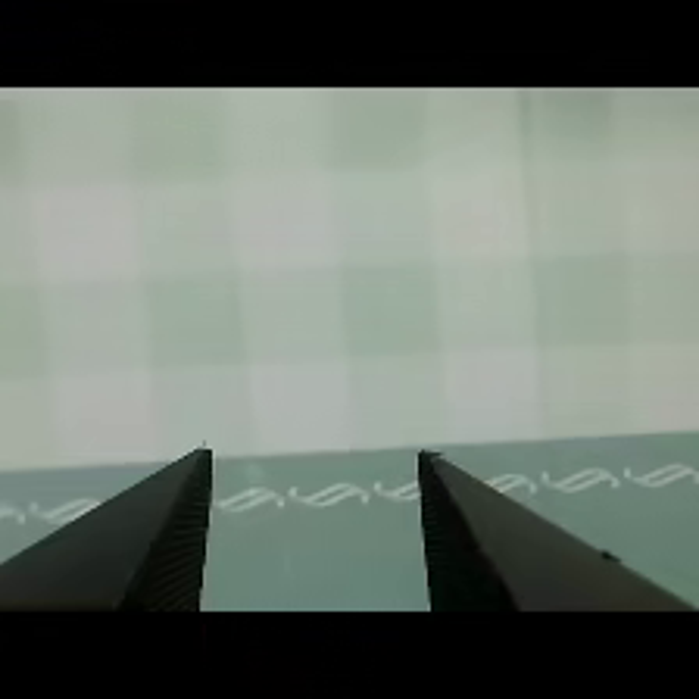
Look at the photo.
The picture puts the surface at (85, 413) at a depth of 12 inches.
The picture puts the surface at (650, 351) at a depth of 12 inches.
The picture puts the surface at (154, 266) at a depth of 12 inches.
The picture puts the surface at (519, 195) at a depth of 12 inches.
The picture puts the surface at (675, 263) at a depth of 12 inches.
